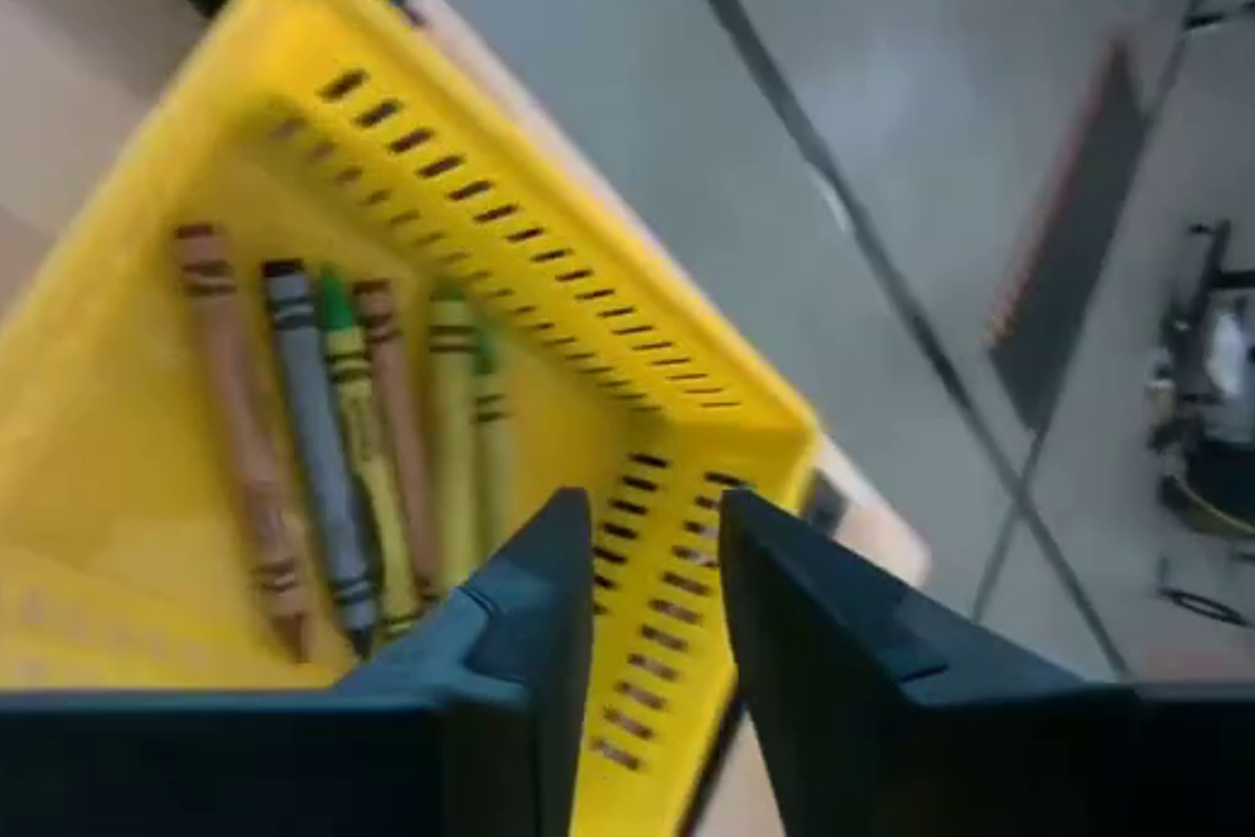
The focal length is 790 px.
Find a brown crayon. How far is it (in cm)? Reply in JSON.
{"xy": [203, 261], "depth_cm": 14.9}
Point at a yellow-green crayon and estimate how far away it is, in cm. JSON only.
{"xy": [339, 319], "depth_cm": 16.5}
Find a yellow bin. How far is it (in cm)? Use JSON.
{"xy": [42, 558], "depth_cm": 13.9}
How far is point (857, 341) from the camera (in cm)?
175.9
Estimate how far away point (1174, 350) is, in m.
3.134
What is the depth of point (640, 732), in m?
0.186
